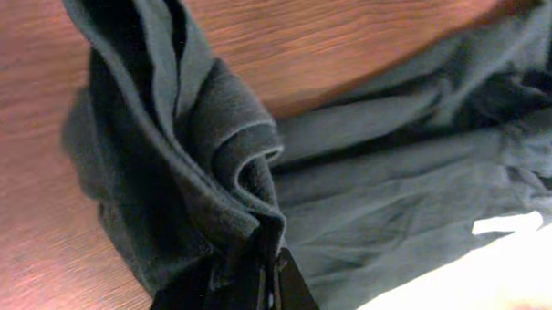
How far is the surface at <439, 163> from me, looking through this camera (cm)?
I'd say 25 centimetres.
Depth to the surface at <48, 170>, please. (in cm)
Somewhere near 16 centimetres.
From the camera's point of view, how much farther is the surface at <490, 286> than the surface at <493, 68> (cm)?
Roughly 5 centimetres.
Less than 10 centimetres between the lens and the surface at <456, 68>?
No.
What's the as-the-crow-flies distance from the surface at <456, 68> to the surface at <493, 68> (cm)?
It comes to 5 centimetres.
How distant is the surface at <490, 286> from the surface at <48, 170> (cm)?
Approximately 43 centimetres.
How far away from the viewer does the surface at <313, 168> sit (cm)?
It's 21 centimetres away.
